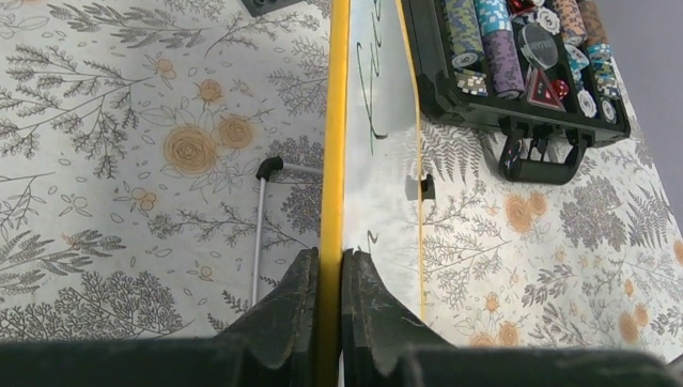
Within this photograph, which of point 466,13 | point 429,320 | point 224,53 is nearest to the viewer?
point 224,53

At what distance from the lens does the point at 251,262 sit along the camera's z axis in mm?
347

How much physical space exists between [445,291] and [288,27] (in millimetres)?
290

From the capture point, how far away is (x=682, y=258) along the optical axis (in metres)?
0.69

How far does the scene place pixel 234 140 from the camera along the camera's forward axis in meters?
0.37

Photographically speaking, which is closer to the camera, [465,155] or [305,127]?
[305,127]

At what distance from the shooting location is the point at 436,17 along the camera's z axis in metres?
0.47

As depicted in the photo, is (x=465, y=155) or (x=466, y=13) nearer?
(x=466, y=13)

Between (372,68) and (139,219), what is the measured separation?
200 millimetres

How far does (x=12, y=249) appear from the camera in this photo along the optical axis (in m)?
0.27

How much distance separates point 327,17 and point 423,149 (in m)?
0.16

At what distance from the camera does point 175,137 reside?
34.6 cm

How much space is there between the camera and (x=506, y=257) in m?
0.49

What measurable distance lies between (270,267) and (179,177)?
3.78 inches

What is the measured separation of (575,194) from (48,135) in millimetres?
579

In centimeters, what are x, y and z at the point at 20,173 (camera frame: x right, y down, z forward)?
(-20.2, -1.2, 28.8)

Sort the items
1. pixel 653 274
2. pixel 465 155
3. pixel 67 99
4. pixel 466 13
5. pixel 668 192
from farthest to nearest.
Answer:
pixel 668 192 → pixel 653 274 → pixel 465 155 → pixel 466 13 → pixel 67 99

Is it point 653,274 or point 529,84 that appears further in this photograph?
point 653,274

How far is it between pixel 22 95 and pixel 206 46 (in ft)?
0.46

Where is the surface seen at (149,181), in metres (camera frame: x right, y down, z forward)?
(-0.137, -0.009, 0.327)

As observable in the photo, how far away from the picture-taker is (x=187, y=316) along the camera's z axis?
31.3cm

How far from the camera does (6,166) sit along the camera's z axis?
0.935 feet

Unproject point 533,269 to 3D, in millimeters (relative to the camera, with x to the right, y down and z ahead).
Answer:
(215, 85, 509)
